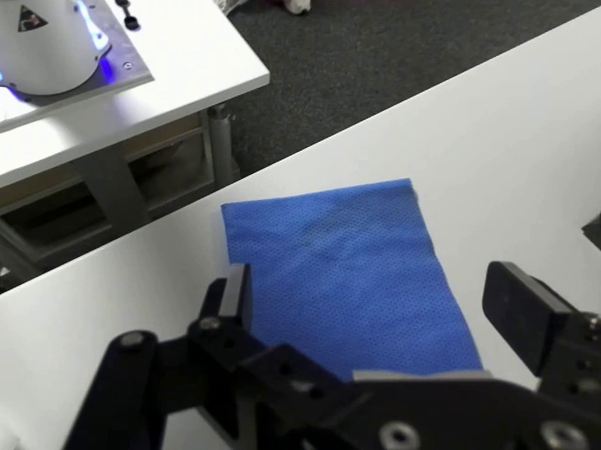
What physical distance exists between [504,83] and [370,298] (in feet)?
1.106

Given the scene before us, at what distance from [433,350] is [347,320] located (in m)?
0.078

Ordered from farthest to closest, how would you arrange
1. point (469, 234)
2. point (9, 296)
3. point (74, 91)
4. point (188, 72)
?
point (188, 72) > point (74, 91) > point (469, 234) > point (9, 296)

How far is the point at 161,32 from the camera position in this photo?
0.715 metres

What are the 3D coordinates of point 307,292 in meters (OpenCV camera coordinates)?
(0.006, 0.062, 0.390)

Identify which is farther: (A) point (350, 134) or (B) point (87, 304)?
(A) point (350, 134)

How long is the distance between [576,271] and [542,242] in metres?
0.040

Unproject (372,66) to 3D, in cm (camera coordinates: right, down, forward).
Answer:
(30.2, -66.6, 181.2)

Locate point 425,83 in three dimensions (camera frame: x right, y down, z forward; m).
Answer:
(0.516, -0.588, 1.799)

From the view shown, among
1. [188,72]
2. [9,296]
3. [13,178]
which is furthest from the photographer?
[188,72]

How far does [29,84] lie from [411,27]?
175.9 cm

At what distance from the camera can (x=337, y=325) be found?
38.1cm

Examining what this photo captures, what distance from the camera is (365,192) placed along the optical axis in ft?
1.457

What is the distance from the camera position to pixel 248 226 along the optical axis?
0.406 meters

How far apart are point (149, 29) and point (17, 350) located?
0.577m

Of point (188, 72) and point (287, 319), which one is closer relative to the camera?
point (287, 319)

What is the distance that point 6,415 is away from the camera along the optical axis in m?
0.314

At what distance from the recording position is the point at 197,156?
1138 mm

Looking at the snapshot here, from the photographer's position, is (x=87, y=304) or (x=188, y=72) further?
(x=188, y=72)

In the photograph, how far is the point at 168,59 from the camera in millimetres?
689

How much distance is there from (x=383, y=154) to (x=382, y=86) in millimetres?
1406

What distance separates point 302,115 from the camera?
1.646 meters

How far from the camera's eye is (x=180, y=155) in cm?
113.0
